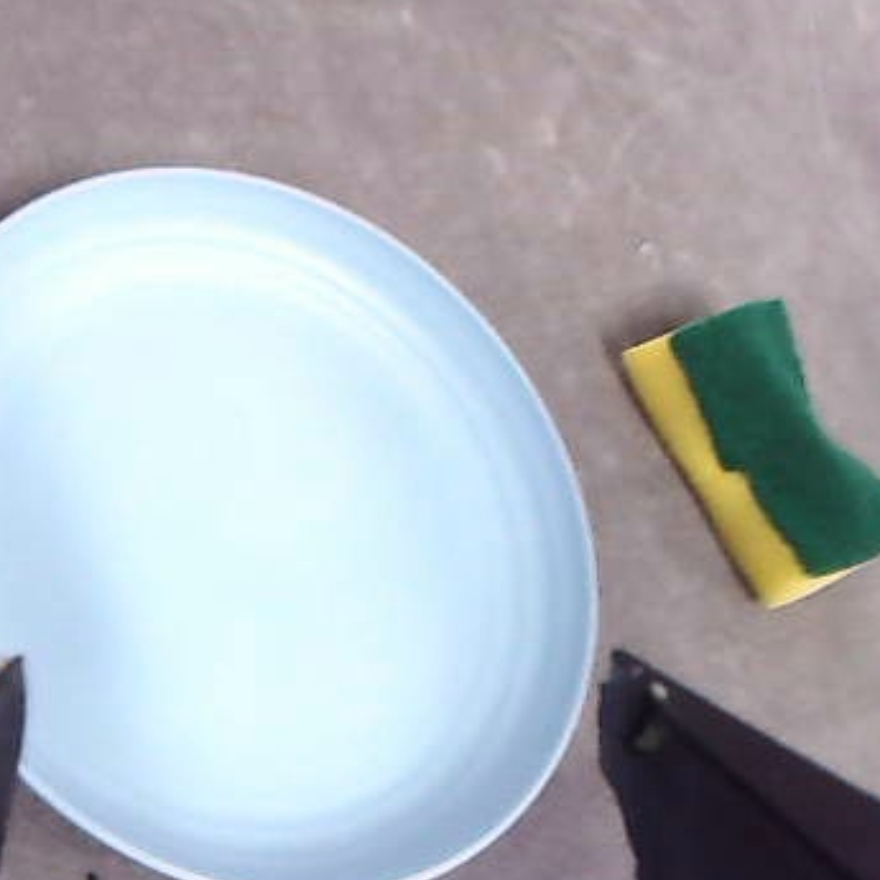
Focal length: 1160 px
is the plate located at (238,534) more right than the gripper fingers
No.

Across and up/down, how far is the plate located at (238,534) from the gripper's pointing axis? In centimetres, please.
Left: 2.1 cm, then down: 5.9 cm.

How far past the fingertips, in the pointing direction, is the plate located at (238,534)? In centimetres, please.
17.8 cm.

